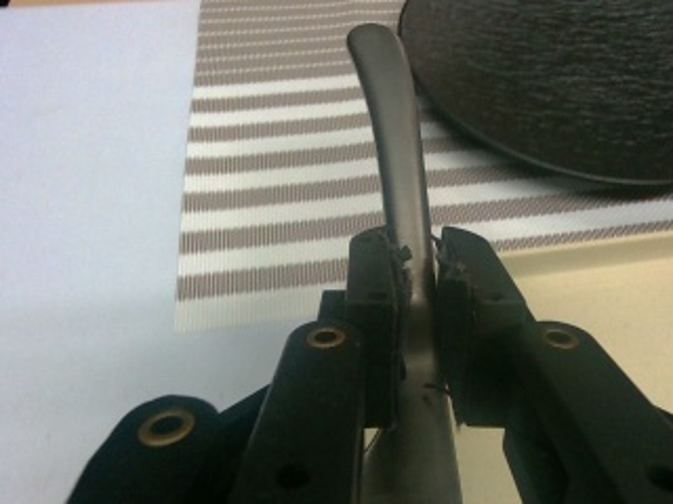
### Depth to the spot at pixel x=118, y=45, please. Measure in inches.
About 11.4 inches.

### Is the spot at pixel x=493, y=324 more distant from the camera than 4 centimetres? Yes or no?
yes

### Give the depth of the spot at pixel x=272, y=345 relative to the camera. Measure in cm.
It's 18.2 centimetres away.

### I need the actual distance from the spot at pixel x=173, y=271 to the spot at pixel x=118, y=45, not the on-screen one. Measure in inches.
My estimate is 6.9 inches.

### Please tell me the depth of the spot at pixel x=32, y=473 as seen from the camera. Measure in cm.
It's 16.4 centimetres away.

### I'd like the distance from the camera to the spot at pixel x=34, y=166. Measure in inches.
The depth is 9.4 inches.

